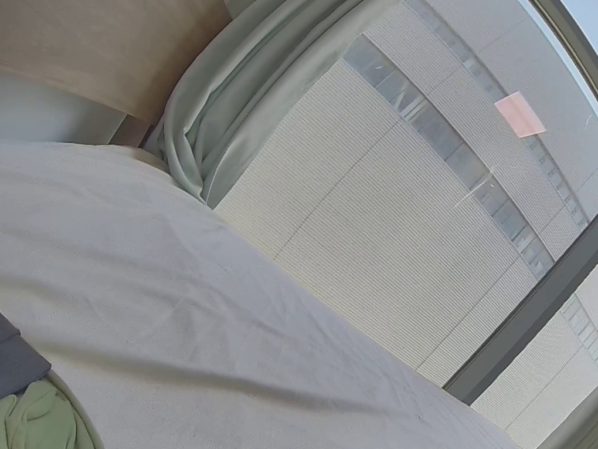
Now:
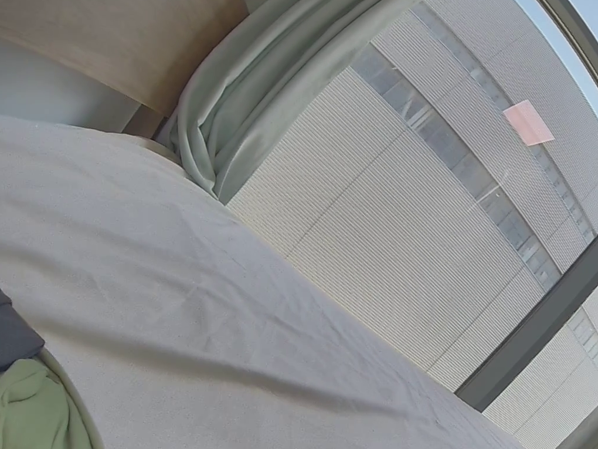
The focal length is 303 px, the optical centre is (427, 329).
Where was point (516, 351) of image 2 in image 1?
[508, 342]
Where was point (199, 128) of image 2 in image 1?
[185, 135]
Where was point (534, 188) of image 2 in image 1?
[525, 179]
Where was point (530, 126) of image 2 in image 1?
[524, 117]
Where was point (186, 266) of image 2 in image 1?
[175, 277]
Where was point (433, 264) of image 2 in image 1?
[424, 258]
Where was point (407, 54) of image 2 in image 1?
[394, 47]
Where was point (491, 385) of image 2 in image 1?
[484, 373]
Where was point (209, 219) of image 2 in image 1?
[197, 226]
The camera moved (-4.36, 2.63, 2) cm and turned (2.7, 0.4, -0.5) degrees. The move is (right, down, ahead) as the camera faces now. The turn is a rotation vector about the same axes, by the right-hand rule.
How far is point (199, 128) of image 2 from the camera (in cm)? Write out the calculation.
Same point in image 1: (185, 135)
Lens distortion: too large to triangulate
Depth by eye: about 60.9 cm
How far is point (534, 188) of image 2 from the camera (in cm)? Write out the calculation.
Same point in image 1: (525, 179)
Lens distortion: too large to triangulate
Depth by eye: about 122.2 cm
